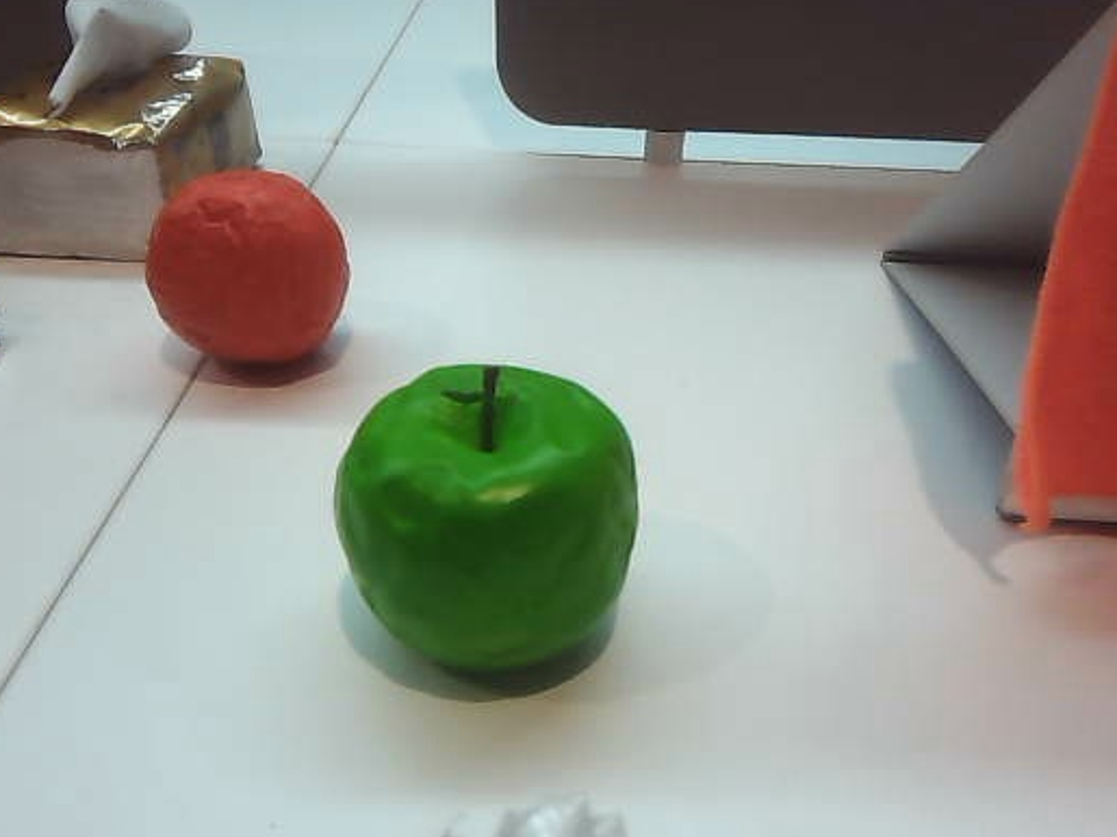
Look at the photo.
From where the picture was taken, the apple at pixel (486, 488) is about 0.229 m away.
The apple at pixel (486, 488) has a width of 0.076 m.
